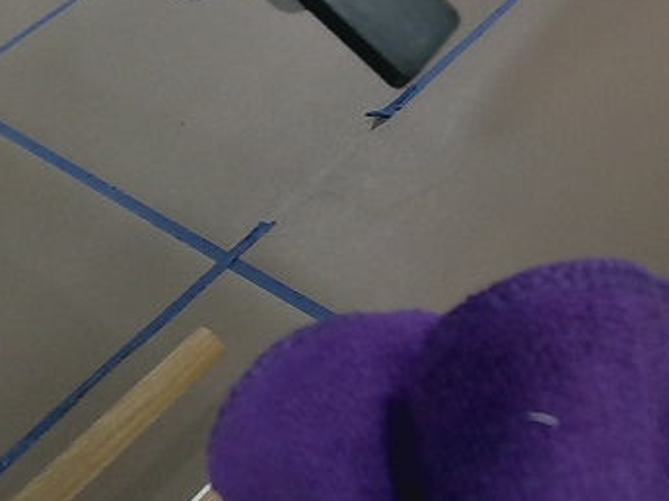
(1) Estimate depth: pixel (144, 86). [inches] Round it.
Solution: 30
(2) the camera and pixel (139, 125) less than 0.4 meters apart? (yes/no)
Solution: No.
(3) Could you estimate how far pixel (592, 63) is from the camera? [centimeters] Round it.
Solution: 64
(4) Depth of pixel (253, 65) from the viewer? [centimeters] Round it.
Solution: 75
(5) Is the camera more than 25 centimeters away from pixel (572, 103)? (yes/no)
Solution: Yes.
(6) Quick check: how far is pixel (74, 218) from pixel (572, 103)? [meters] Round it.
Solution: 0.36
